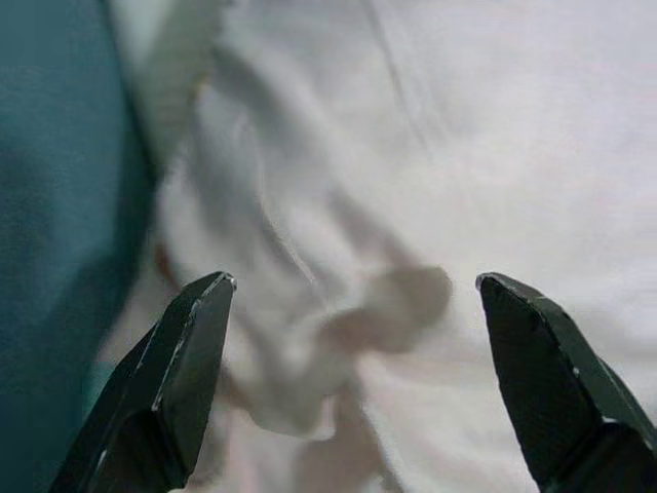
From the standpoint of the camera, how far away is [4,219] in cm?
13.0

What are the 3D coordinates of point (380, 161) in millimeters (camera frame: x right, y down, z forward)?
(15, -25, 127)

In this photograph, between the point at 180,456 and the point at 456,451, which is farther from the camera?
the point at 456,451

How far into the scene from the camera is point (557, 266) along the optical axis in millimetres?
131

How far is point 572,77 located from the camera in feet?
0.448

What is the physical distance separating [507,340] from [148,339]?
7.8cm

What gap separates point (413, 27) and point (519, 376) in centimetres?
10.4

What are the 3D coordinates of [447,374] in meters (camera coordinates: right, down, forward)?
(0.035, 0.040, 0.128)

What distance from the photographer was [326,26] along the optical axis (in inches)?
5.33

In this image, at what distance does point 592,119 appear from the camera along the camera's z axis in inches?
5.39

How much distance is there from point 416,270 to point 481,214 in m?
0.028

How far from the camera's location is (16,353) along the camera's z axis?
128 millimetres

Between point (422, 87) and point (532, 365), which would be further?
point (422, 87)

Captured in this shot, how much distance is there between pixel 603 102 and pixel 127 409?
0.160m

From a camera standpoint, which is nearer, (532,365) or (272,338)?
(532,365)

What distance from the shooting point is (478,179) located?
0.426 ft

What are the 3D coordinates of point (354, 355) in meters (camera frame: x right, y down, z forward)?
(0.007, 0.033, 0.127)

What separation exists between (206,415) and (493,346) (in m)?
0.069

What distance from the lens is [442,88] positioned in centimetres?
12.8

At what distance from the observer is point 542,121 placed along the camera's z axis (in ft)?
0.441

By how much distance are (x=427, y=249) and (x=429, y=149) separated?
0.101 feet
